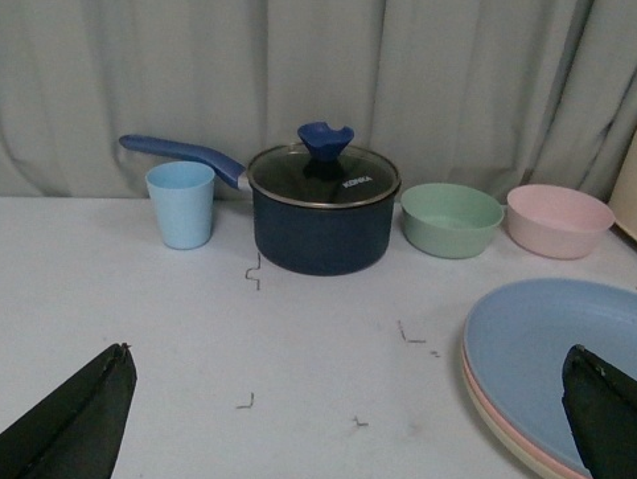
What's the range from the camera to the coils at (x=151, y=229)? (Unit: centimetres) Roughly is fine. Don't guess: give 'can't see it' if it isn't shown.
can't see it
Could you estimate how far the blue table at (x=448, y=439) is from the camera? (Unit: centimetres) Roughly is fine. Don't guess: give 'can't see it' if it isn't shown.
can't see it
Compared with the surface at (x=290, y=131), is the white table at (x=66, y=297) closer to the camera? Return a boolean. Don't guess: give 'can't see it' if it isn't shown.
true
